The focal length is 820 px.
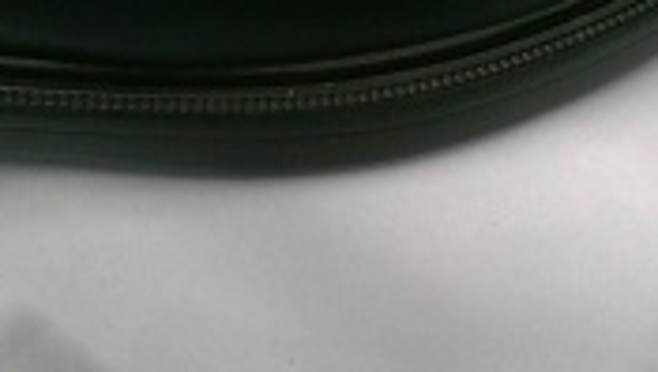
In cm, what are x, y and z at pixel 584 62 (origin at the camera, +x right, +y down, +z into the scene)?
(4.3, -2.1, 14.3)

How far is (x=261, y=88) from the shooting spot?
13.0 centimetres

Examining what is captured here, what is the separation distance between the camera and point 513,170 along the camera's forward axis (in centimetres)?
15.3

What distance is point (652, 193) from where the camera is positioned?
15.1cm

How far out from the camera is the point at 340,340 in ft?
0.452

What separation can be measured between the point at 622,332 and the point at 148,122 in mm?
86

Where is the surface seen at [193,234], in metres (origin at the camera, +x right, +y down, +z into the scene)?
(-0.024, 0.009, 0.146)

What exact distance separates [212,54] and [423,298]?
0.054 meters

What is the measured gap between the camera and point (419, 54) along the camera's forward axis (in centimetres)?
13.3

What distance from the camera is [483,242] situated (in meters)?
0.146

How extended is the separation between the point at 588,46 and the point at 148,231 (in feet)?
0.269

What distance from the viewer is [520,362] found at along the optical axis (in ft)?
0.448

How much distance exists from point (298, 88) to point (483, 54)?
0.100 feet

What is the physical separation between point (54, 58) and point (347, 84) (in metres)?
0.045

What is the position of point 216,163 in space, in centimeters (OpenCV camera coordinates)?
(-1.9, -0.4, 13.9)

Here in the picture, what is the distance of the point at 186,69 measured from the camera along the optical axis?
13.2 cm

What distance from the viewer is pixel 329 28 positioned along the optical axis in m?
0.131

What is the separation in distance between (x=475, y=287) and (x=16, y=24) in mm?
85
